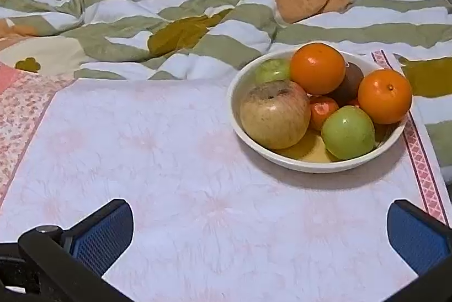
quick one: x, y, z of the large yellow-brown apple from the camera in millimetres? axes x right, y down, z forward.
(17, 6, 397)
